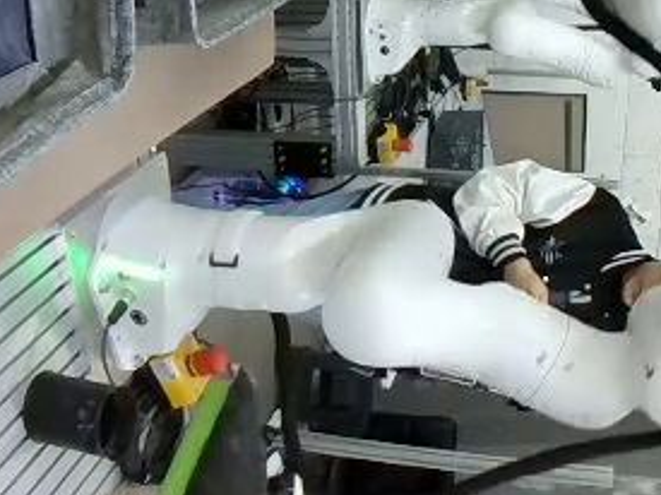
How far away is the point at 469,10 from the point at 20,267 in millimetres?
1309

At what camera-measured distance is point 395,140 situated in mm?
2173

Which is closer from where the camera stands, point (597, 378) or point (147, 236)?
point (597, 378)

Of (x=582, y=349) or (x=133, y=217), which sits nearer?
(x=582, y=349)

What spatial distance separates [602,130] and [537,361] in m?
2.764

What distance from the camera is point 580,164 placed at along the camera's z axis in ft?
8.630

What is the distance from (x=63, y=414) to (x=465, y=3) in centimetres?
135.9

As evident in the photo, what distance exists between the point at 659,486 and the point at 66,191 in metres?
3.441

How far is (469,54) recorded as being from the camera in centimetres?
287.2

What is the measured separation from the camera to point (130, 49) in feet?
2.078

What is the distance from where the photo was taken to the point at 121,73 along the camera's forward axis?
63.1cm

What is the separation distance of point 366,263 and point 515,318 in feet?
0.521

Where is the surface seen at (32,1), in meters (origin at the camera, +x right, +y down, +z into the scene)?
(-0.225, -0.177, 0.606)

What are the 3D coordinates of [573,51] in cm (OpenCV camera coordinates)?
(53.6, -43.3, 185.0)

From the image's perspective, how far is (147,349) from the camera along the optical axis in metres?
1.049

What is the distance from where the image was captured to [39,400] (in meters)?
0.895

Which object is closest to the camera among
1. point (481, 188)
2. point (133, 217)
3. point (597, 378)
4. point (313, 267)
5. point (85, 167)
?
point (85, 167)

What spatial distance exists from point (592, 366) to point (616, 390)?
0.117ft

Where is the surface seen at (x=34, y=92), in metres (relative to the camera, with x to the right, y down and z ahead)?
(-0.218, -0.108, 0.606)

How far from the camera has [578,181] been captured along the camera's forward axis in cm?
193.5

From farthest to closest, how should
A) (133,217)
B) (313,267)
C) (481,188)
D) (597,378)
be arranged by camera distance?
1. (481,188)
2. (133,217)
3. (313,267)
4. (597,378)

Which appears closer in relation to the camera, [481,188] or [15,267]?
[15,267]

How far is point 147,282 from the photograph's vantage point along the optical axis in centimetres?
97.8
